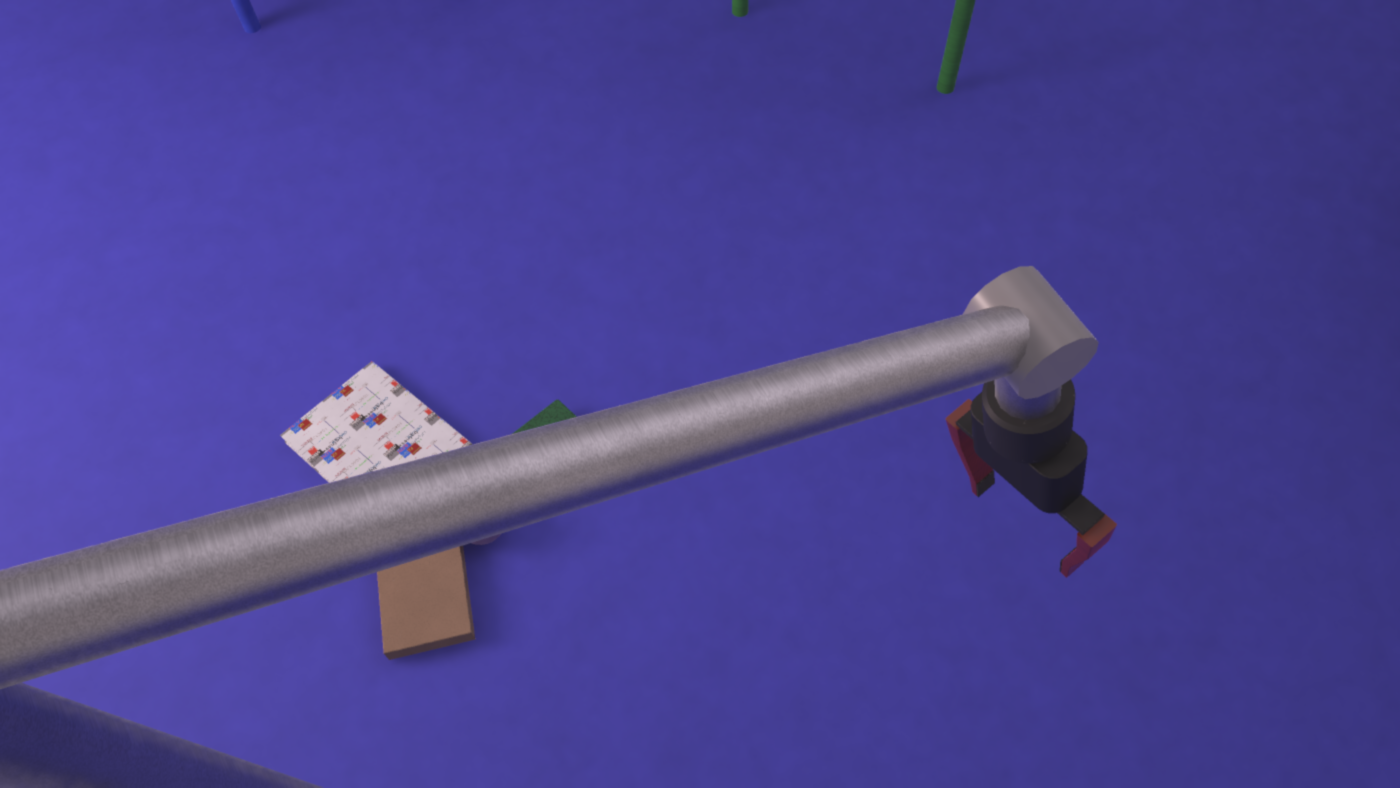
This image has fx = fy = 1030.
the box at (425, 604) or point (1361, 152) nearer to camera It's the box at (425, 604).
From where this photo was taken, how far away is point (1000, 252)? 1.46m, roughly.
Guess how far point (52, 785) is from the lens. Estimated at 0.42m.
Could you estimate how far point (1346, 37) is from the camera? Roughly 1.70m from the viewpoint.
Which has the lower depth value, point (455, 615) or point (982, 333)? Point (982, 333), by the look of it.
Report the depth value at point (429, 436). Maybe 1.29m.
